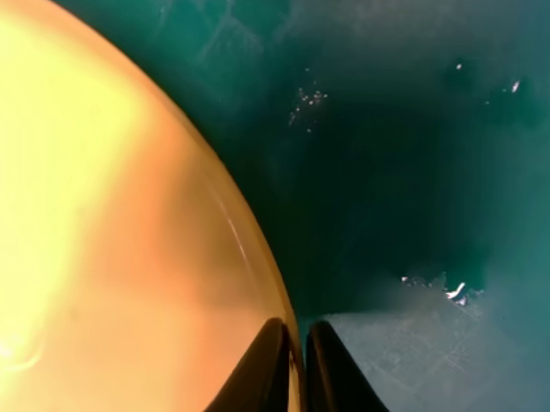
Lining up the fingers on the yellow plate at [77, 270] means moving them fifty-two millimetres to the left and ten millimetres up.
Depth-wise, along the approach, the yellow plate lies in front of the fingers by thirteen millimetres.
